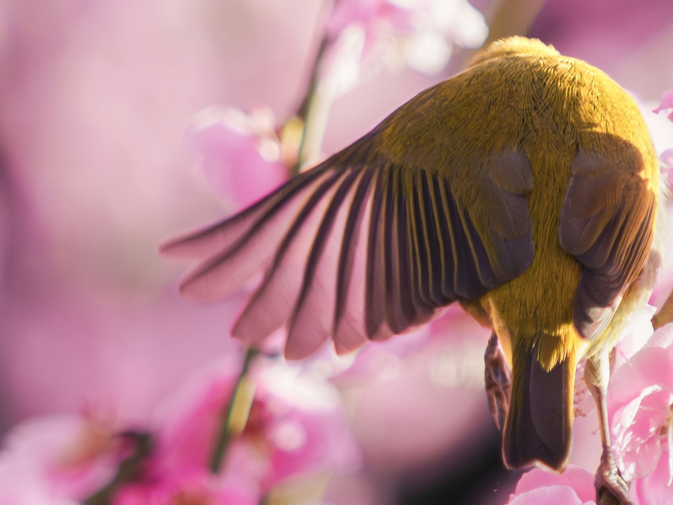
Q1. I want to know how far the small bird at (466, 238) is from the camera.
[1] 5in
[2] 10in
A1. 2

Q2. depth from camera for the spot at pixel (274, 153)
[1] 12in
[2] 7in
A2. 1

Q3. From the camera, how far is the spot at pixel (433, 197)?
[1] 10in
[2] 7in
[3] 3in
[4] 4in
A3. 1

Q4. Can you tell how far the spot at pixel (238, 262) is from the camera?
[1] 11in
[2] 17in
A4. 1

